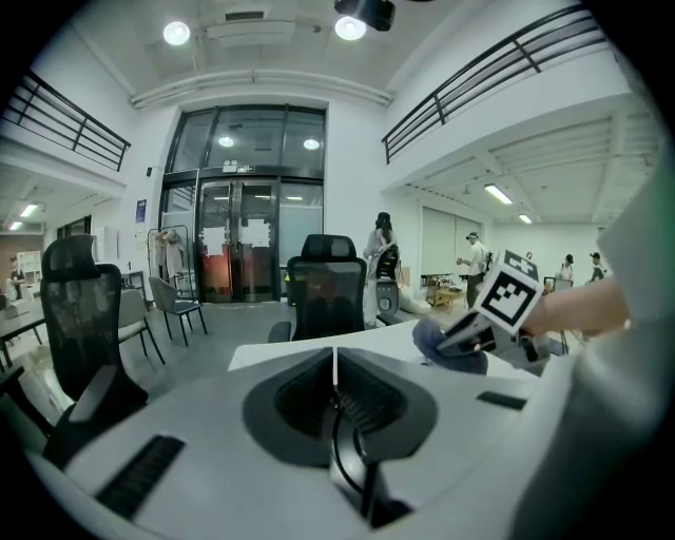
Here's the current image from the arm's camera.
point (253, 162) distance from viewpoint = 261 centimeters.
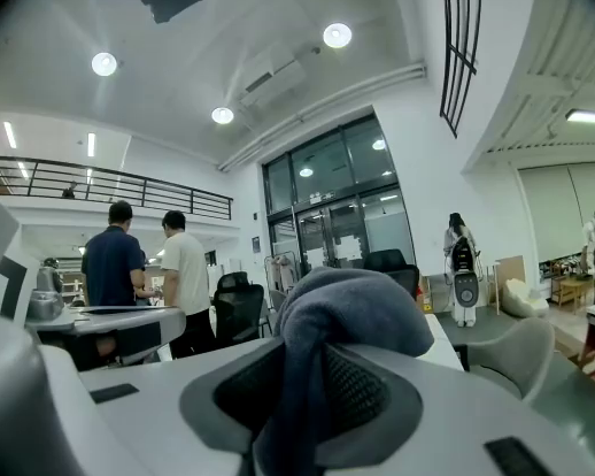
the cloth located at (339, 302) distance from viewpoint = 10 centimeters.
